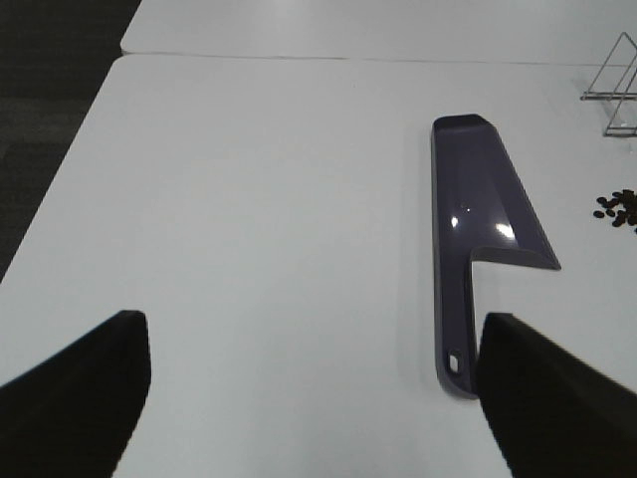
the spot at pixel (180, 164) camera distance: 47.7 cm
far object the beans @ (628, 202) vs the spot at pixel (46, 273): the beans @ (628, 202)
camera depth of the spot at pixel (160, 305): 38.8 cm
